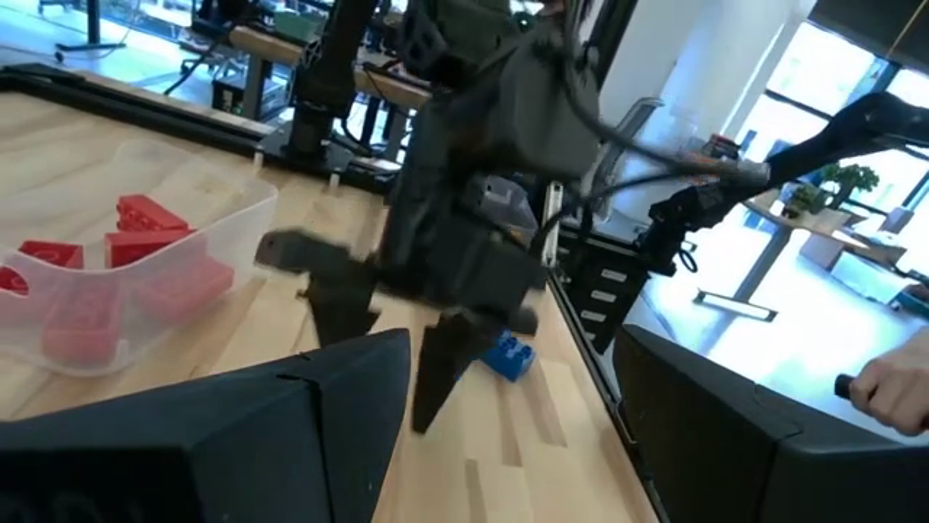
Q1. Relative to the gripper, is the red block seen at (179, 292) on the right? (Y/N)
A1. N

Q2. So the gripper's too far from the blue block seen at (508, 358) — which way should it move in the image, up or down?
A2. down

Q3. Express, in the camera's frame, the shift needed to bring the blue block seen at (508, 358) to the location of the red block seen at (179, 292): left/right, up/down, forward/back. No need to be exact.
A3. left by 0.23 meters, up by 0.06 meters, back by 0.10 meters

